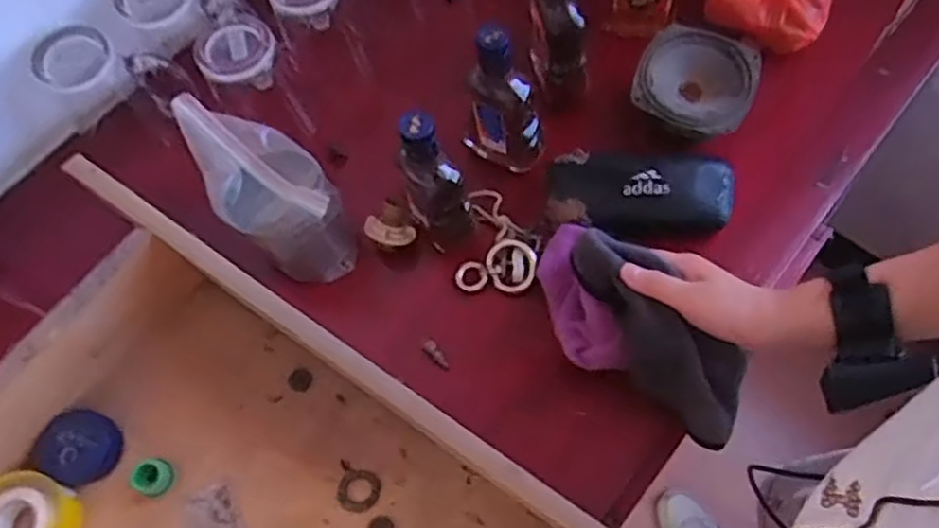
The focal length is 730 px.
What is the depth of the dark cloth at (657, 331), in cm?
56.3
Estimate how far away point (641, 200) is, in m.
0.627
